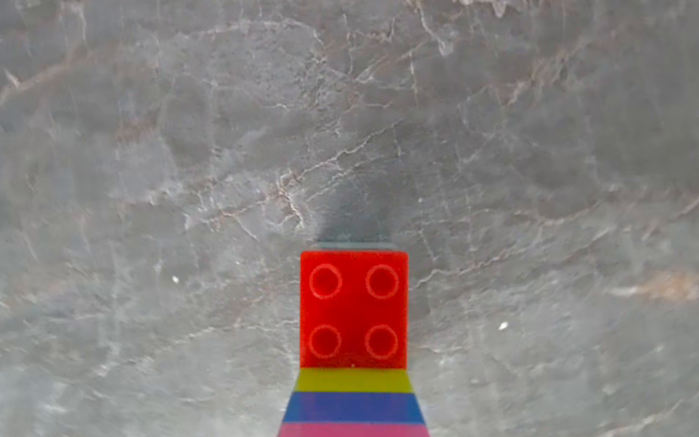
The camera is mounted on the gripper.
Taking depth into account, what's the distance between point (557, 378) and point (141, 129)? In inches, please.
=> 7.7 inches
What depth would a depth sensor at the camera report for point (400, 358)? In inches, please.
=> 5.4 inches
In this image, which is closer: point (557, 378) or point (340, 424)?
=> point (340, 424)
